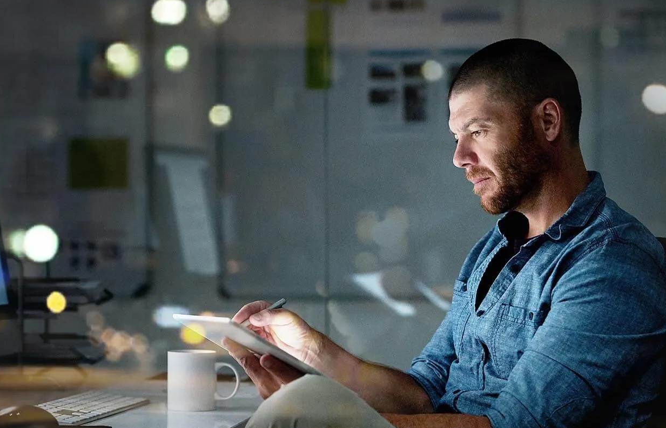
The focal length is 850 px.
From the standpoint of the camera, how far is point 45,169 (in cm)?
239

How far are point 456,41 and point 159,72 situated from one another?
32.9 inches

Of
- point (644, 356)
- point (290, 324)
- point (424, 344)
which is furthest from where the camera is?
point (424, 344)

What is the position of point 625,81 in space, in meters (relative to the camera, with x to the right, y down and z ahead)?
(0.78, -0.36, 2.40)

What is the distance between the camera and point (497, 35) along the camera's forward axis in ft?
7.91

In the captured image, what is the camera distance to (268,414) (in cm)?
103

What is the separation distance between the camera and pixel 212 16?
7.90ft

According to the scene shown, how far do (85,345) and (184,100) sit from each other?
74 centimetres

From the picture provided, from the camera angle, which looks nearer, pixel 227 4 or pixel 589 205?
pixel 589 205

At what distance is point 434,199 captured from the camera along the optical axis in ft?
7.86

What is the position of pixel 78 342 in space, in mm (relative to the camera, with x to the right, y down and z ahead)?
(-672, 339, 2183)

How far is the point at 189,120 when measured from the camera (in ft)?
7.84

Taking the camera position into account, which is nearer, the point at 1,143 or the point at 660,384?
the point at 660,384

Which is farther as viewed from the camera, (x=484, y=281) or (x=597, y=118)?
(x=597, y=118)

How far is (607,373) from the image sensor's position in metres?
1.21

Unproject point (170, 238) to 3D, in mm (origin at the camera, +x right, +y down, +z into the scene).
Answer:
(-458, 68, 2372)

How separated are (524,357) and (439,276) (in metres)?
1.12

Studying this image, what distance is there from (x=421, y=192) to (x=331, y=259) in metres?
0.31

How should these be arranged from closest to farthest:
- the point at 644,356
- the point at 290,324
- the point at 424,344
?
the point at 644,356 → the point at 290,324 → the point at 424,344

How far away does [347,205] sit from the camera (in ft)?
7.84

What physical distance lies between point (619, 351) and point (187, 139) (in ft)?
4.84

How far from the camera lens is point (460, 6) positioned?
2.42 m

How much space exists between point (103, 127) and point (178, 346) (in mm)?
661
